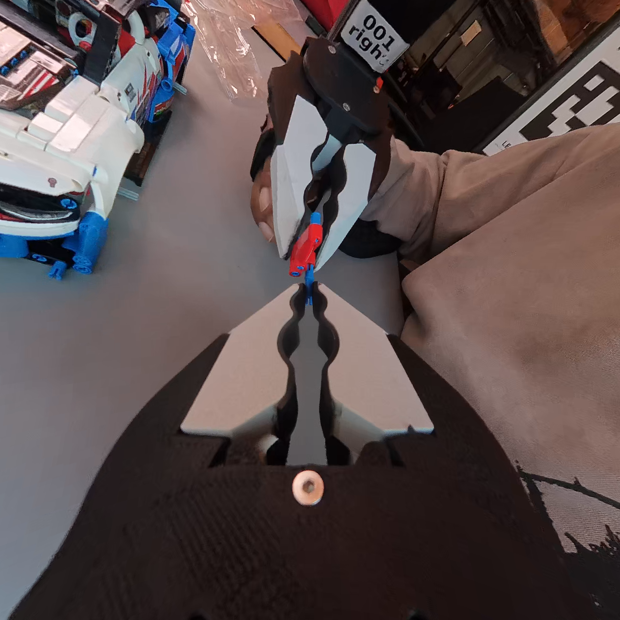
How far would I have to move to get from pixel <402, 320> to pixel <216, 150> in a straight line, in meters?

0.276 m

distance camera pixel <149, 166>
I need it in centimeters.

19.5 cm

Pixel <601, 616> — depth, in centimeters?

13.6 cm

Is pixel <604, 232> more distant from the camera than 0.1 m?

Yes

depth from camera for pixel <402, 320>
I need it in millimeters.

327 mm

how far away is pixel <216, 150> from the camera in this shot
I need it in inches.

9.9 in

